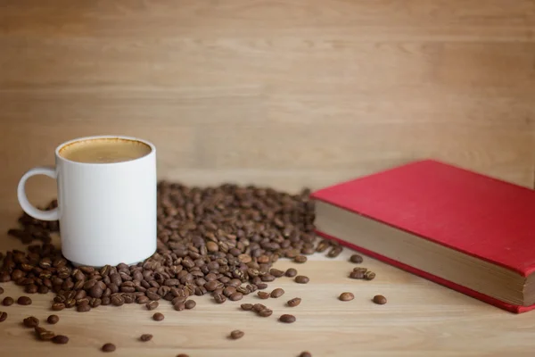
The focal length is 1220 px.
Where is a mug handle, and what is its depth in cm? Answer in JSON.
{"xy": [27, 203], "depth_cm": 101.1}
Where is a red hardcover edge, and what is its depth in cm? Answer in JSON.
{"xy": [433, 278], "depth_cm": 100.2}
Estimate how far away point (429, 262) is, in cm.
100.3
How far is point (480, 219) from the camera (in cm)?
103.4
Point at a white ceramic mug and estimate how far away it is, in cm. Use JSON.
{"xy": [102, 207], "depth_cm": 97.9}
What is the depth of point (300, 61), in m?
1.163
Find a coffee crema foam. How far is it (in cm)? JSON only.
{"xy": [104, 151], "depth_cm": 102.1}
